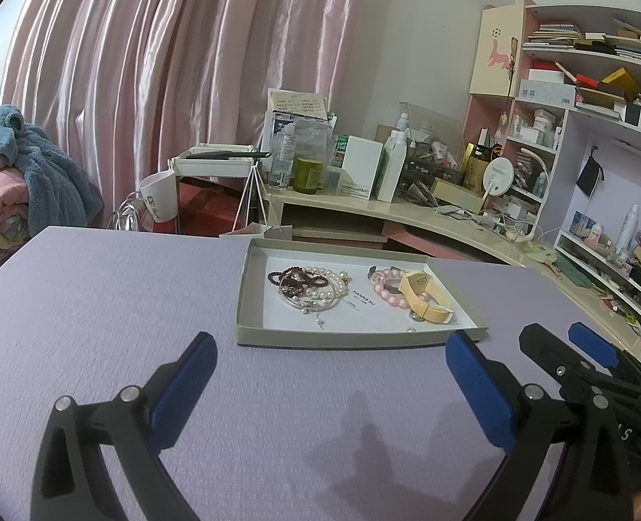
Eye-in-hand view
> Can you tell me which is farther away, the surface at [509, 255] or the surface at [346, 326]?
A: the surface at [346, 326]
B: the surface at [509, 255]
B: the surface at [509, 255]
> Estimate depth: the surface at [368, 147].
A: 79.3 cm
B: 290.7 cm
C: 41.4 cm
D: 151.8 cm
A: 79.3 cm
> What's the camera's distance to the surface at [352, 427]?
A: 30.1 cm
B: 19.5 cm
B: 19.5 cm
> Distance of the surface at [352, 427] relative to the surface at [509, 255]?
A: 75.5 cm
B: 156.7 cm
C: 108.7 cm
A: 75.5 cm
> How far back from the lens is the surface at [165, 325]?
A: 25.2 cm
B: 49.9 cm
A: 25.2 cm
